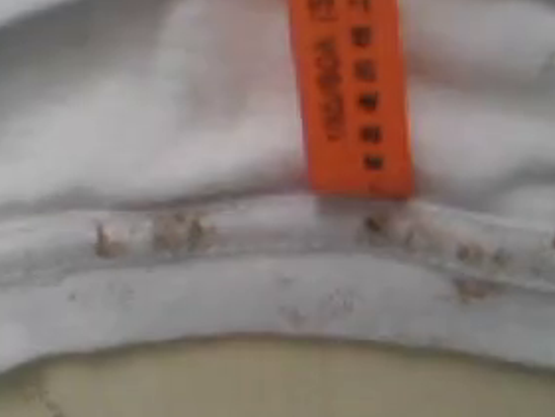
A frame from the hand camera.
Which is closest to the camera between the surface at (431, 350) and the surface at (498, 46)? surface at (498, 46)
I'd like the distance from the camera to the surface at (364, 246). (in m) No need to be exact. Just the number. 0.14
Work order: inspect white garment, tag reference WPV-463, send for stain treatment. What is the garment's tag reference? WPV-463
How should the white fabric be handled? Grip a clean part, avoiding the stains
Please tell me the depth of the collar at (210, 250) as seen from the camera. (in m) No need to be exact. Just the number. 0.14
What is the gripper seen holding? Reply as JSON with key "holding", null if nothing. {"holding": null}
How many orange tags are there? There is one orange tag.
